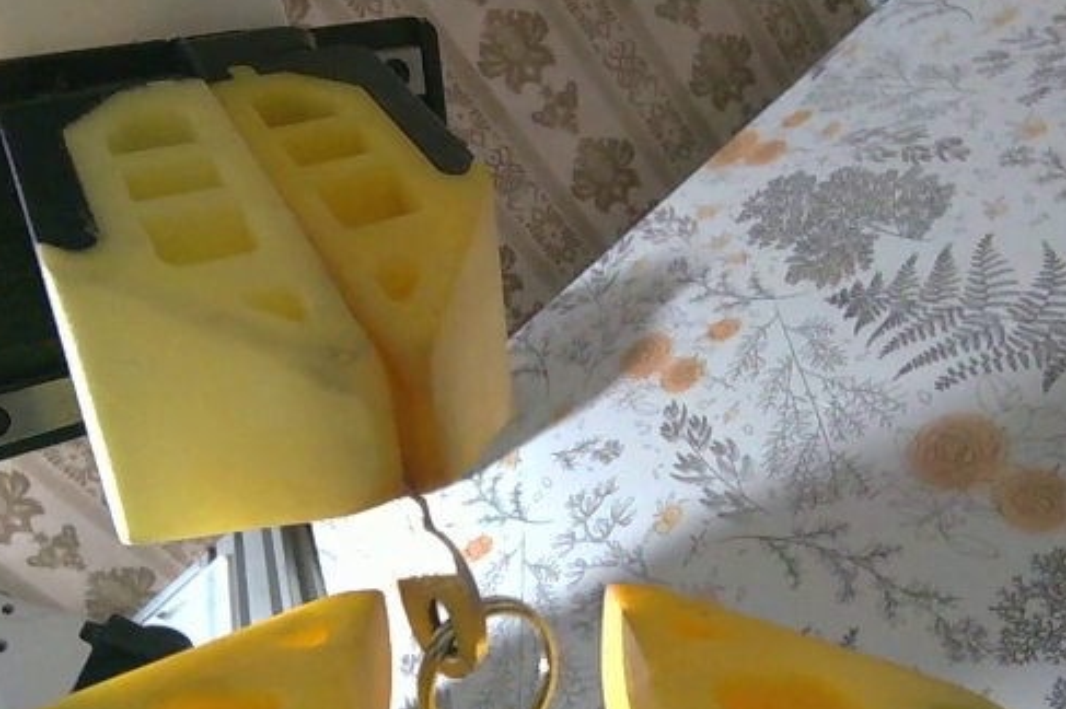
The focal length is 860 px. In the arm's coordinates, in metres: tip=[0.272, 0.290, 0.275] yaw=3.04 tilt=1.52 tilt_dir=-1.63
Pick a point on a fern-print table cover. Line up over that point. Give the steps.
Fern-print table cover: pixel (856, 401)
Spot straight below the gripper: (496, 629)
Gap right in the image ≈ 0.051 m
Gap up in the image ≈ 0.283 m
Image right, in the arm's axes = (cos(yaw), sin(yaw)) = (cos(3.04), sin(3.04)) = (-0.995, 0.101)
Image up, in the arm's axes = (-sin(yaw), cos(yaw)) = (-0.101, -0.995)
Move = gap right * image right + gap up * image up = 0.051 * (-0.995, 0.101) + 0.283 * (-0.101, -0.995) = (-0.079, -0.276) m
New position = tip + move = (0.272, 0.290) + (-0.079, -0.276) = (0.193, 0.014) m
Length of the move = sqrt((-0.079)^2 + (-0.276)^2) = 0.287 m
Lined up to begin with (within 0.02 m)? 0.287 >= 0.02, so no
